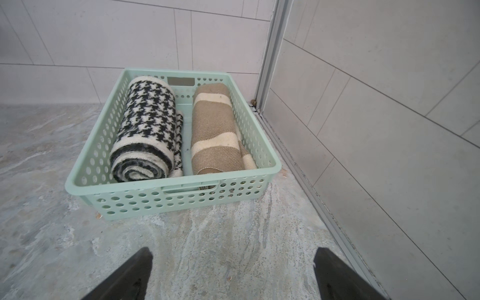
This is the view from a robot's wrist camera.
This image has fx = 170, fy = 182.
1. Is the black-and-white houndstooth rolled scarf @ x=145, y=124 less than 9.9 centimetres from where the fingers end? Answer yes or no.
No
2. Is the shallow mint-green perforated plastic basket @ x=182, y=197 less than 21 centimetres from where the fingers end? Answer yes or no.
Yes
